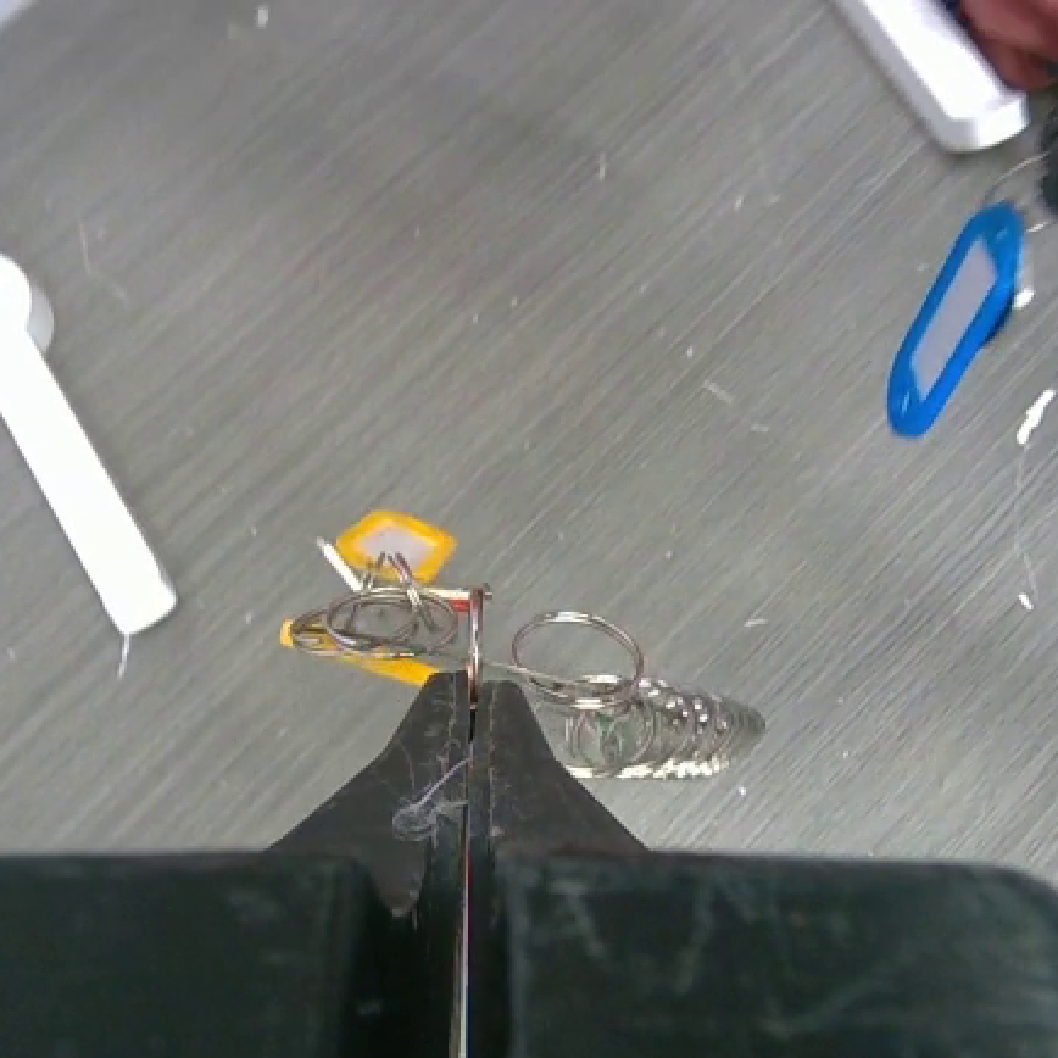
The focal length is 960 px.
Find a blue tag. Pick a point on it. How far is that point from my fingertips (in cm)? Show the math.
Where the fingertips would meet: pixel (463, 698), depth: about 14.9 cm
Blue tag: pixel (969, 305), depth: about 17.5 cm
Forward = object depth - fingertip depth = 17.5 - 14.9 = 2.6 cm
Right of the fingertips: about 9.3 cm
Down from the fingertips: about -6.9 cm
Straight-line distance = sqrt(forward^2 + right^2 + down^2) = sqrt(2.6^2 + 9.3^2 + (-6.9)^2) = 11.9 cm
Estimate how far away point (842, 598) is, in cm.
44.1
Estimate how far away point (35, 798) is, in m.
0.441
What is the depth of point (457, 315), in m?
0.480
